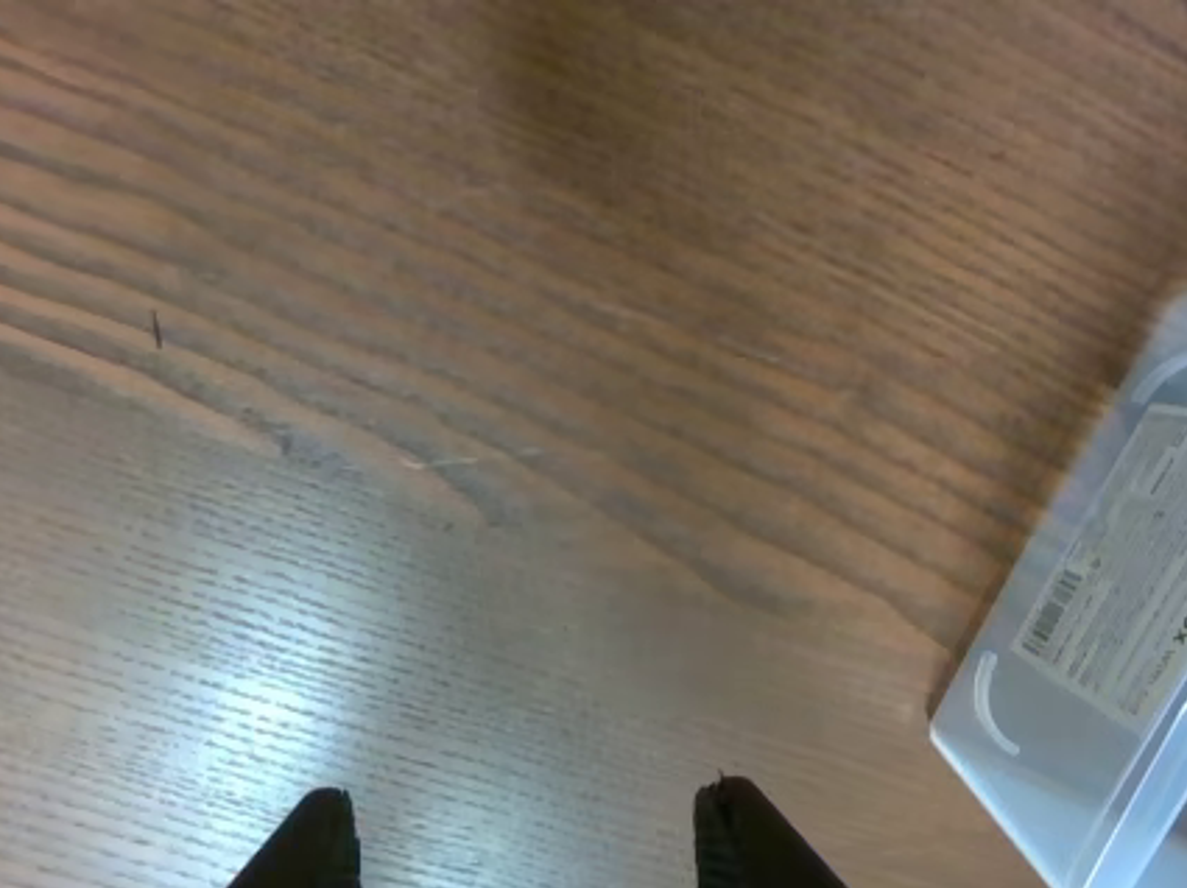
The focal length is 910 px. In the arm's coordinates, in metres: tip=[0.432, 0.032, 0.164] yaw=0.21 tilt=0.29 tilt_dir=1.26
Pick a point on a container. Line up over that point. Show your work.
Container: pixel (1121, 777)
Spot straight below the gripper: (482, 500)
Gap right in the image: about 0.143 m
Gap up in the image: about -0.051 m
Image right, in the arm's axes = (cos(yaw), sin(yaw)) = (cos(0.21), sin(0.21)) = (0.978, 0.208)
Image up, in the arm's axes = (-sin(yaw), cos(yaw)) = (-0.208, 0.978)
Move = gap right * image right + gap up * image up = 0.143 * (0.978, 0.208) + (-0.051) * (-0.208, 0.978) = (0.150, -0.020) m
Target = tip + move = (0.432, 0.032) + (0.150, -0.020) = (0.582, 0.012) m
Length of the move = sqrt(0.150^2 + (-0.020)^2) = 0.151 m
Lined up before moving (within 0.02 m)? 0.151 >= 0.02, so no
